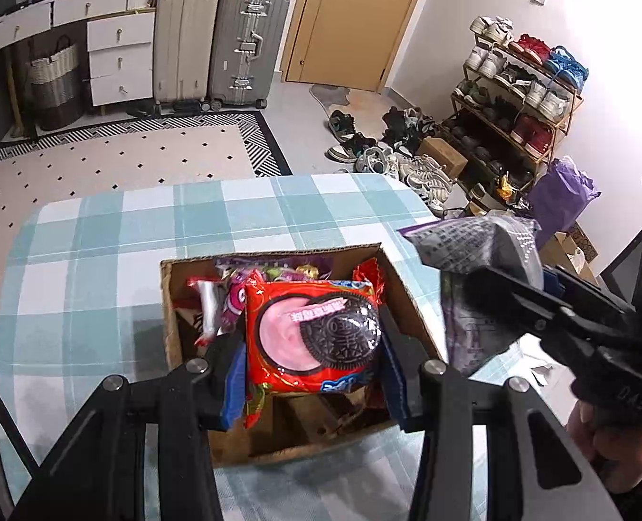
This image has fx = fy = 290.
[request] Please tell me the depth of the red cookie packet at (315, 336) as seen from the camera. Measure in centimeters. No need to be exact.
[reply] 10 centimeters
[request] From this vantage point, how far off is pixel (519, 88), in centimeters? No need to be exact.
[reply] 120 centimeters
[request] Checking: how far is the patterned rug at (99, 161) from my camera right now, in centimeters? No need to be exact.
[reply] 97 centimeters
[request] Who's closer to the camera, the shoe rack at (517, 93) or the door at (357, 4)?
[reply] the shoe rack
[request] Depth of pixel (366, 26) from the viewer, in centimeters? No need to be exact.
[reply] 185 centimeters
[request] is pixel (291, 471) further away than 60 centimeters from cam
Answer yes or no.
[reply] no
